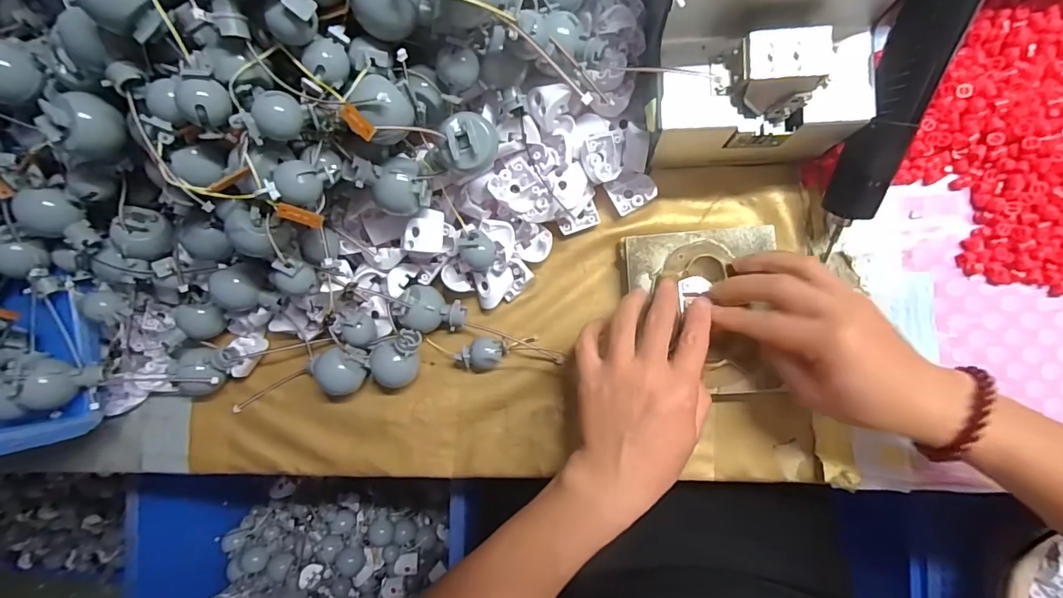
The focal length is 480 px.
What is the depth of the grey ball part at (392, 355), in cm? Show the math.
Edge pixels: (400, 330), (400, 389)
True span: about 4.5 cm
Apparent span = 389 - 330 = 59 px
Distance from the camera = focal length * true span / apparent span = 480 * 4.5 / 59 = 36.6 cm
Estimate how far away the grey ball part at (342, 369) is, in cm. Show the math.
Edge pixels: (310, 371), (368, 371)
True span: about 4.4 cm
Apparent span = 368 - 310 = 58 px
Distance from the camera = focal length * true span / apparent span = 480 * 4.4 / 58 = 36.4 cm
